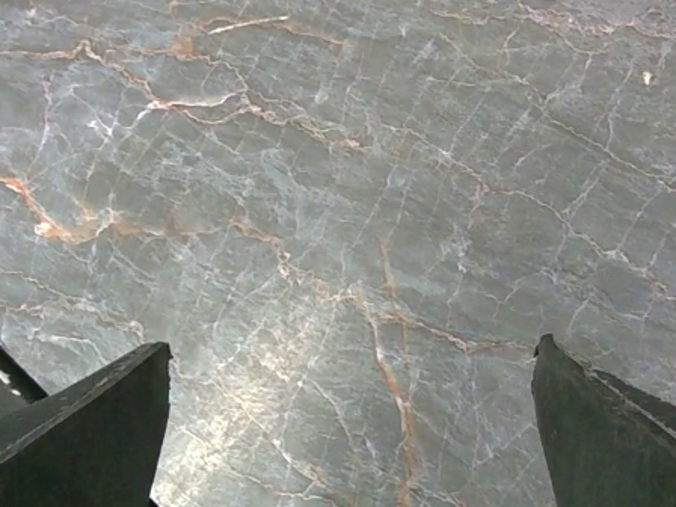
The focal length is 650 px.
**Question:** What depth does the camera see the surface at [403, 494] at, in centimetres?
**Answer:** 20.4 cm

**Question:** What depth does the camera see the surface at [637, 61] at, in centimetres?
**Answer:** 23.7 cm

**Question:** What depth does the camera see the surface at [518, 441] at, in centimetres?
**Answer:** 20.3 cm

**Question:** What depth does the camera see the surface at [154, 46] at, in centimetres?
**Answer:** 27.9 cm

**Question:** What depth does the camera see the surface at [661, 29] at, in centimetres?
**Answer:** 23.9 cm

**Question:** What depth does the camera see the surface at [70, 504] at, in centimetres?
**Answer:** 9.6 cm

